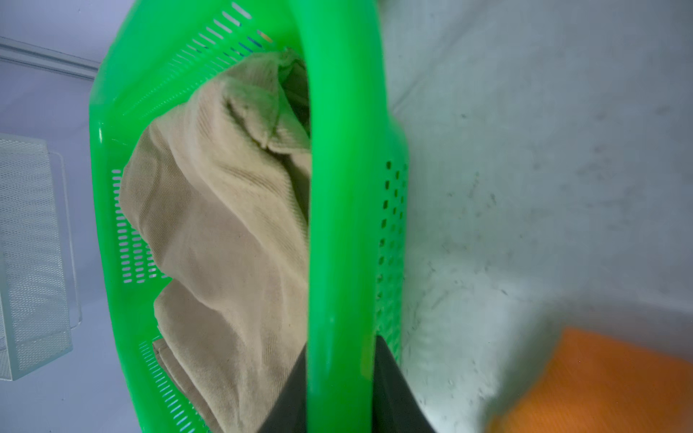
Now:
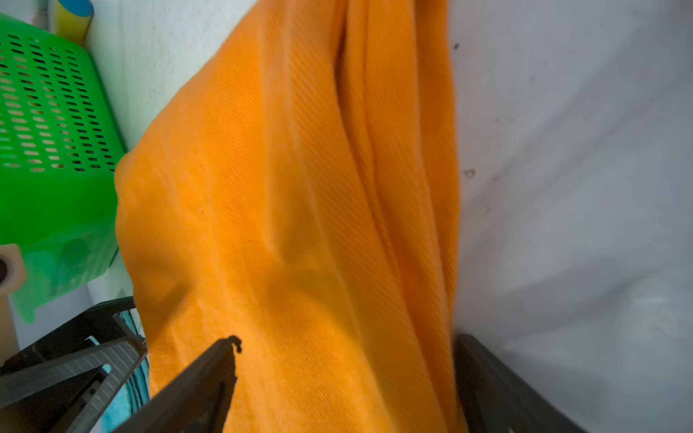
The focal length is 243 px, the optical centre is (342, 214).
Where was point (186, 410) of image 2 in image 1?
on the gripper
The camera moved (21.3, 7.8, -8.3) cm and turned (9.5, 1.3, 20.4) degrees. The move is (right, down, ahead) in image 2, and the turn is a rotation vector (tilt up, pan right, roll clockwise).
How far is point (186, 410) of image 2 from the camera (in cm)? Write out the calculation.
Same point in image 1: it moves with the camera, so can't triangulate
Depth by eye ≈ 6.7 cm
